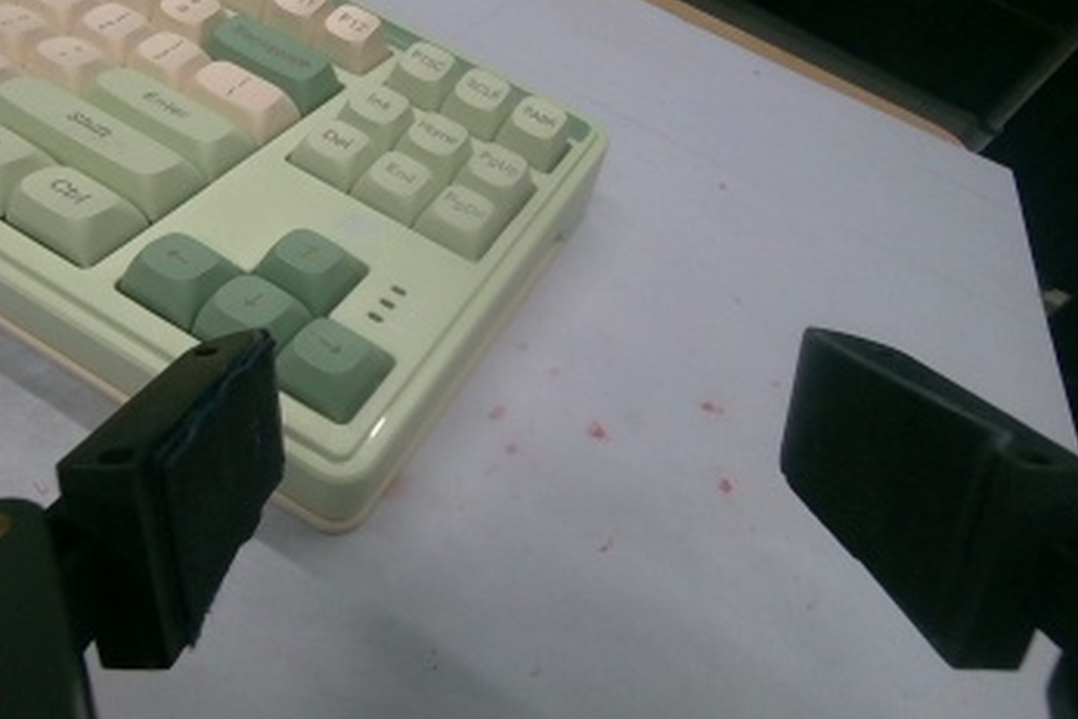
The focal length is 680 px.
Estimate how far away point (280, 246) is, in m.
0.148
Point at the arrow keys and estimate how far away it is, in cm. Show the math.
Position in the image: (264, 308)
Endpoints: (207, 306), (309, 314)
Size in the image = sqrt((309 - 207)^2 + (314 - 306)^2) = 102 px
Physical size ≈ 2.0 cm
Depth = focal length * physical size / size in the image = 680 * 2.0 / 102 = 13.3 cm
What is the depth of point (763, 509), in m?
0.177
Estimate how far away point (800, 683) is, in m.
0.149
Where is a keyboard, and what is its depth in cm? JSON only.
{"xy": [209, 147], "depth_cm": 16.3}
